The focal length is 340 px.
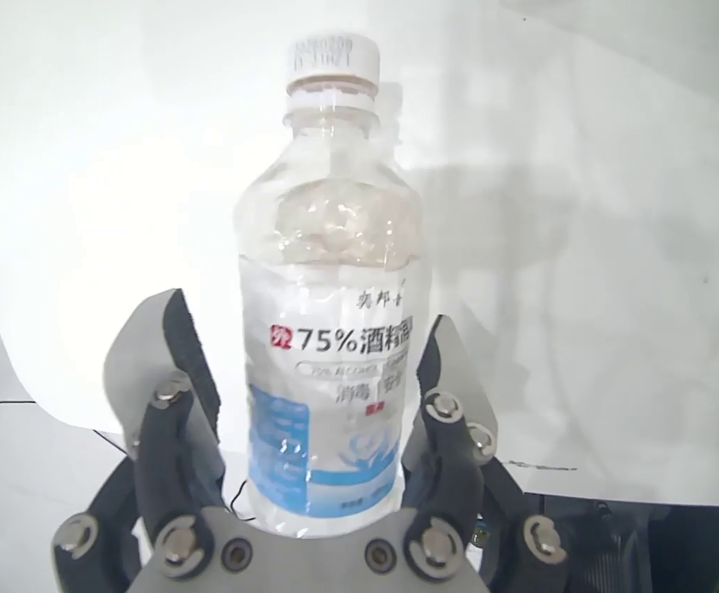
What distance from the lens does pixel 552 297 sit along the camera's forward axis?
16.8cm

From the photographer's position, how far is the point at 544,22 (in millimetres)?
141

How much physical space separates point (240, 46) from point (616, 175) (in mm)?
173

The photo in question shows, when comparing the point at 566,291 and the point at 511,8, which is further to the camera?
the point at 566,291

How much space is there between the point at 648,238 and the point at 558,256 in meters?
0.038

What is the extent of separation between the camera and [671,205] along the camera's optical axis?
0.510 feet

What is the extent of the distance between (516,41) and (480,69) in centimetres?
1.7

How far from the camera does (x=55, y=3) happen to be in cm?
14.5

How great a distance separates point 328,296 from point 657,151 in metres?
0.159

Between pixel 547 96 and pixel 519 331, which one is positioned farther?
pixel 519 331

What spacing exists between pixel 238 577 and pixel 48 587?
2.705m

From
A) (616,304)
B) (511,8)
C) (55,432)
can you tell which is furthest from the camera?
(55,432)

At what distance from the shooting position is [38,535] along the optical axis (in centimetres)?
130.9

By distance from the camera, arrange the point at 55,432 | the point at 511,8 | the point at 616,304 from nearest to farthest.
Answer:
the point at 511,8, the point at 616,304, the point at 55,432

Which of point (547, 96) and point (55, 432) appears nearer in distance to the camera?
point (547, 96)

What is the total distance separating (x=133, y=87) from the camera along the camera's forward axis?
0.155 m

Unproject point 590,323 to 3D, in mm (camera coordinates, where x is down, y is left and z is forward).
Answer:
(13, -108, 170)

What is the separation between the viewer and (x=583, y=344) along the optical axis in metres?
0.172

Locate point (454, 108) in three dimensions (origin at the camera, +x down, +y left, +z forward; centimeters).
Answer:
(-8.0, -4.0, 15.2)

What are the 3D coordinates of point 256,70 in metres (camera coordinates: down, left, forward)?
(-0.103, 0.046, 0.150)

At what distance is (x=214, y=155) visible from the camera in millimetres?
160

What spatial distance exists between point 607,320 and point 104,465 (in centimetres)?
153.3

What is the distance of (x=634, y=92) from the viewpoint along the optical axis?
146 millimetres
